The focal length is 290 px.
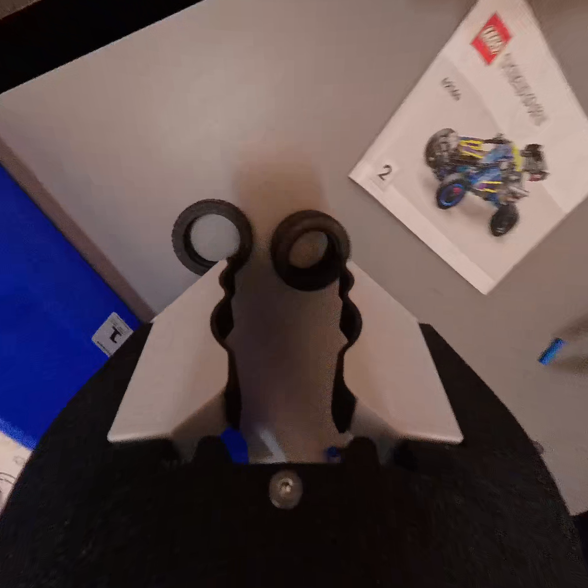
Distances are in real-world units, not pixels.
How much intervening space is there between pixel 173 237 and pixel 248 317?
0.228 feet

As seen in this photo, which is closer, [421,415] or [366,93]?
[421,415]

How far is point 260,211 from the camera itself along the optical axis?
163mm

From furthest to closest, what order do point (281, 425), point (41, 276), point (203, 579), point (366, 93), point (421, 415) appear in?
point (281, 425) → point (366, 93) → point (41, 276) → point (421, 415) → point (203, 579)

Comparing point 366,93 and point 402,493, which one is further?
point 366,93

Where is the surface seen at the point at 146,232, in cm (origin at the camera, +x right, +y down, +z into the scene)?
(-8.3, -3.5, 15.9)

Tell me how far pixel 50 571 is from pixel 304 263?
0.156 meters

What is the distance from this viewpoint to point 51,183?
142mm

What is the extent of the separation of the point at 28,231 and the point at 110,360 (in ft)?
0.320

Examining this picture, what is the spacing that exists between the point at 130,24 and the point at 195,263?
0.110 meters

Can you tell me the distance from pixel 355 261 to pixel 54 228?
170mm

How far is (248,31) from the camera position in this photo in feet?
0.421

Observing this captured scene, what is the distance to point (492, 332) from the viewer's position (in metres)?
0.225

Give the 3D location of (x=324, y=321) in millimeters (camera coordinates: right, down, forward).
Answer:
(21, 19, 200)

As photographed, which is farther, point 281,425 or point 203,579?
point 281,425

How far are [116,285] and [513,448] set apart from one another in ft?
0.622

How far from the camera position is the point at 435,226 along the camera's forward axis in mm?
180

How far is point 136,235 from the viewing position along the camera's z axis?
15.9 centimetres

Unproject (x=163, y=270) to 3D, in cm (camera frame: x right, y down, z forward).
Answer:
(-7.8, -1.4, 16.9)

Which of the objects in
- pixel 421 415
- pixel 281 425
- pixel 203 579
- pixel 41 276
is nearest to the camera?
pixel 203 579

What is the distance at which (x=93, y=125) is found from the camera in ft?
0.443

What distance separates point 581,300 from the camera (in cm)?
22.3

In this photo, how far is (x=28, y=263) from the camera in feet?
0.387
